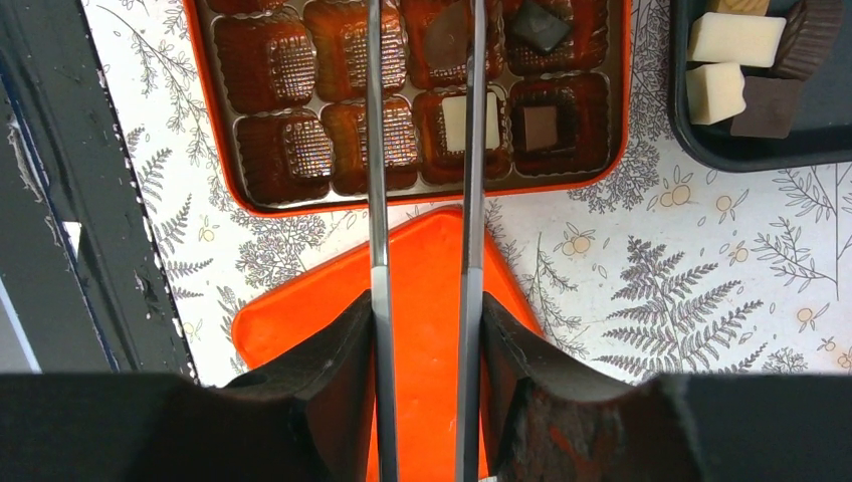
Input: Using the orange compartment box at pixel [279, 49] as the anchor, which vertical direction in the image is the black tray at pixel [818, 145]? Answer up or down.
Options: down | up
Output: down
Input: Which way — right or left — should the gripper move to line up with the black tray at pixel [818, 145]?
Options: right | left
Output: right
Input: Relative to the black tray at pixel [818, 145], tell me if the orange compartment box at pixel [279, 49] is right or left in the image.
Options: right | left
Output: left
